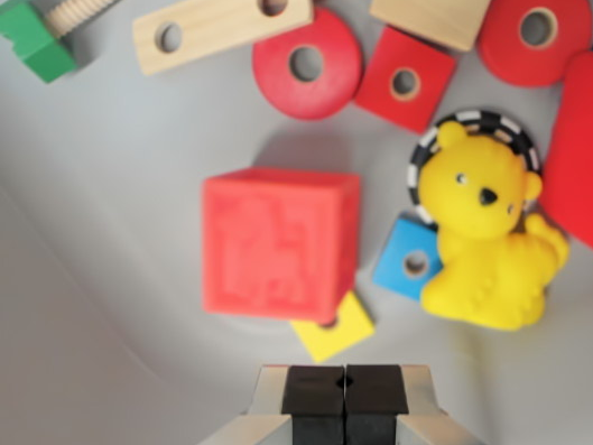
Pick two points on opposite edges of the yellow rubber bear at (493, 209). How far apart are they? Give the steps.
True span: about 8.4 cm
Opposite edges: (491, 138), (497, 328)
Span in pixels = sqrt((497 - 491)^2 + (328 - 138)^2) = 190 px
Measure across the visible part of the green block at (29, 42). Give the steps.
True span: about 1.6 cm
Opposite edges: (15, 54), (47, 29)
Span in pixels = sqrt((47 - 15)^2 + (54 - 29)^2) = 41 px
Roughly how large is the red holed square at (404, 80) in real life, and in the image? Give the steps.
True span: about 3.5 cm
Opposite edges: (387, 119), (422, 43)
Span in pixels = sqrt((422 - 387)^2 + (119 - 43)^2) = 84 px
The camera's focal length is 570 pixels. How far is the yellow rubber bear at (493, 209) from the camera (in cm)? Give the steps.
Distance from the camera = focal length * true span / span in pixels = 570 * 8.4 / 190 = 25.2 cm
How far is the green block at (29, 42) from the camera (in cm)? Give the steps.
Distance from the camera = focal length * true span / span in pixels = 570 * 1.6 / 41 = 22.2 cm
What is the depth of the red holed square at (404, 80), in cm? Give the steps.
Distance from the camera = focal length * true span / span in pixels = 570 * 3.5 / 84 = 23.8 cm
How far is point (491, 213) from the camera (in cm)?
23.7
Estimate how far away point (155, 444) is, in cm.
25.3
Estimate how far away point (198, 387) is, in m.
0.29
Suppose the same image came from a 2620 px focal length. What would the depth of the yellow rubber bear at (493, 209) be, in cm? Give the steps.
Distance from the camera = focal length * true span / span in pixels = 2620 * 8.4 / 190 = 115.8 cm
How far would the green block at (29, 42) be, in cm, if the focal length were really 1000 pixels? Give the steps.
Distance from the camera = focal length * true span / span in pixels = 1000 * 1.6 / 41 = 39.0 cm
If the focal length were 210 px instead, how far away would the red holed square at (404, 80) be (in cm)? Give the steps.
Distance from the camera = focal length * true span / span in pixels = 210 * 3.5 / 84 = 8.8 cm
